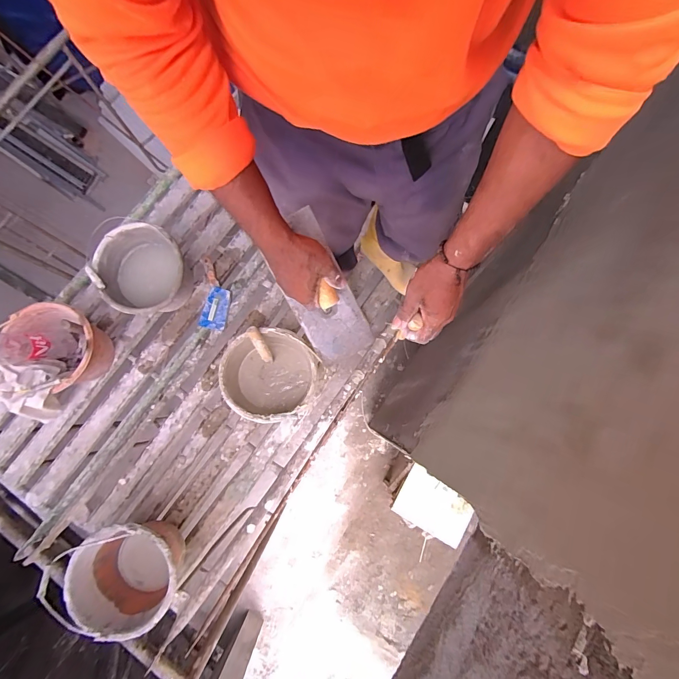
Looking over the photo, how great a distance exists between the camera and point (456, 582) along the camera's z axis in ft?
1.705

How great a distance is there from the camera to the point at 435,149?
20.01 inches

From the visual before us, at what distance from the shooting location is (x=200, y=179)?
14.66 inches

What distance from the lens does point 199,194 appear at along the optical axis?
129.9 cm

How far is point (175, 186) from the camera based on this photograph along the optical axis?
1297mm

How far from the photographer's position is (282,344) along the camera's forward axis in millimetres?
1132

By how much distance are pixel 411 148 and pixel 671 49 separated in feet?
0.844

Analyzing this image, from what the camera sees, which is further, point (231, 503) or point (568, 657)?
point (231, 503)

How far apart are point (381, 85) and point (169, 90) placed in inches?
7.49

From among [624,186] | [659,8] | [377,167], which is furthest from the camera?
[624,186]

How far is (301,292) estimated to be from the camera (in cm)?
47.9

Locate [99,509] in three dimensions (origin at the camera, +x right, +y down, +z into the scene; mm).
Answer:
(-778, 550, 1144)

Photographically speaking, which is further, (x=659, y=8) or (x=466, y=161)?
(x=466, y=161)

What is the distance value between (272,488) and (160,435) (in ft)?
1.352

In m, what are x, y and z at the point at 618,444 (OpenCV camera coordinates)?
(0.316, 0.120, 0.401)

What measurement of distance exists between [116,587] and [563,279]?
1565 mm

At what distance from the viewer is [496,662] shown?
0.370 meters

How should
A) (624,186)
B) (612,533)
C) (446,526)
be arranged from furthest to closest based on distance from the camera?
(446,526)
(624,186)
(612,533)

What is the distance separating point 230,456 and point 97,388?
0.523 meters

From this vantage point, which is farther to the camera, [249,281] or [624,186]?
[249,281]

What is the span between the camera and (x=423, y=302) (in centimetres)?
48.7

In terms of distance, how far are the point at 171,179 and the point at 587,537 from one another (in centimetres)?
151.9

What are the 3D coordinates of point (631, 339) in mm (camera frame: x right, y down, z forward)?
(412, 0, 499)
